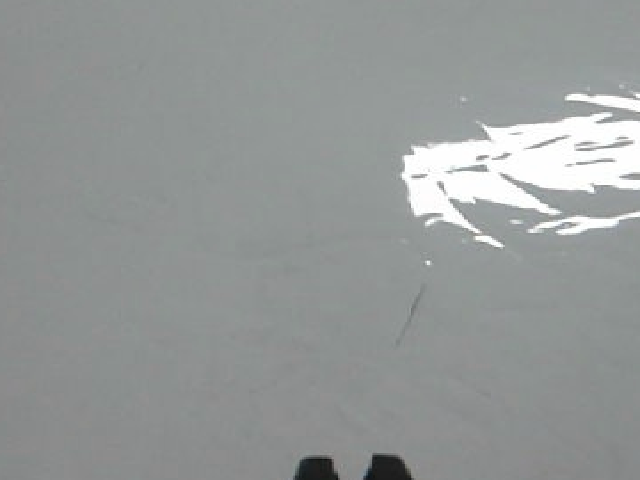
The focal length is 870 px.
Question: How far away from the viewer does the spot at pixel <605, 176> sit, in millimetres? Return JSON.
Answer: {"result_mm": 227}

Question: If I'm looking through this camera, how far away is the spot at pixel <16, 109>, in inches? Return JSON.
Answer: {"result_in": 10.1}

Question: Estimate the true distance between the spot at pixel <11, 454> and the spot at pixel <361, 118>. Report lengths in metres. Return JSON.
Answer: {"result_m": 0.125}

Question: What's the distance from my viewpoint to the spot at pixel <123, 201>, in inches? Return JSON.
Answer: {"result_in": 9.5}

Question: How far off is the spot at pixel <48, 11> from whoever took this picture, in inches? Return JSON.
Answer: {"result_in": 10.6}

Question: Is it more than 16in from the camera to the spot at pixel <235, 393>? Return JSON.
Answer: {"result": false}

